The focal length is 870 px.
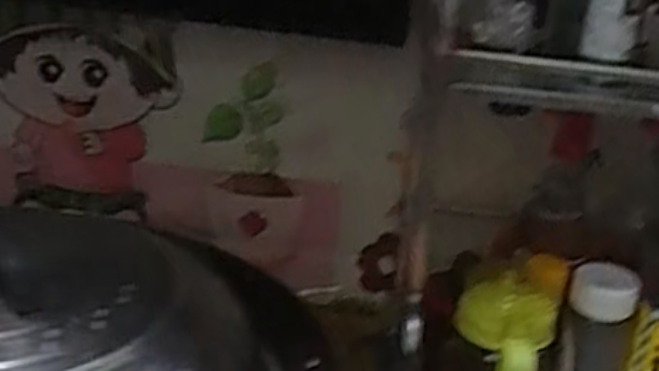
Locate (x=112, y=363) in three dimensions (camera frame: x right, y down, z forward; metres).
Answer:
(-0.119, 0.098, 0.491)

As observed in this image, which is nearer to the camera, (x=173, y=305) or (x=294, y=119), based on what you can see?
(x=173, y=305)

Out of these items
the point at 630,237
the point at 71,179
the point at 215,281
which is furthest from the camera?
the point at 71,179

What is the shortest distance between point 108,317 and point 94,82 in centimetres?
33.1

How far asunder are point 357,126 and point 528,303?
24.9cm

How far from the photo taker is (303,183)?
2.784ft

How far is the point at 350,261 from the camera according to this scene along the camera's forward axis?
2.849 ft

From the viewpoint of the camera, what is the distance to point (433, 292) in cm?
73.5

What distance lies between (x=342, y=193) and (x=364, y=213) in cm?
2.8

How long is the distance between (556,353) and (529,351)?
13.7 cm

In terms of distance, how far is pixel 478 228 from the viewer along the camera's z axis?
83.9cm

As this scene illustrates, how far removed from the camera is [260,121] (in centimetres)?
81.0

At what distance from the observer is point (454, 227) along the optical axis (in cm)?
83.8

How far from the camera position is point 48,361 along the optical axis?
48.1 centimetres

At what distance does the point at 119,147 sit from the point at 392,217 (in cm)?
26.3

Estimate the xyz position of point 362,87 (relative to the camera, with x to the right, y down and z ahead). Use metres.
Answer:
(0.030, -0.089, 0.788)

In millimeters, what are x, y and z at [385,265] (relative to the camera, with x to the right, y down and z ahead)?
(56, 79, 860)

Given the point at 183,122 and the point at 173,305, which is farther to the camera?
the point at 183,122

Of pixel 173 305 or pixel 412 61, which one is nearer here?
pixel 173 305

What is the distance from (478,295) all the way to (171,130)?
33.2 cm

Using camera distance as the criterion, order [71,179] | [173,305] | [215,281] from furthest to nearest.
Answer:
[71,179] → [215,281] → [173,305]

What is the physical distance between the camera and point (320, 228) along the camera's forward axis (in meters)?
0.86

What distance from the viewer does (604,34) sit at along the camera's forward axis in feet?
2.00
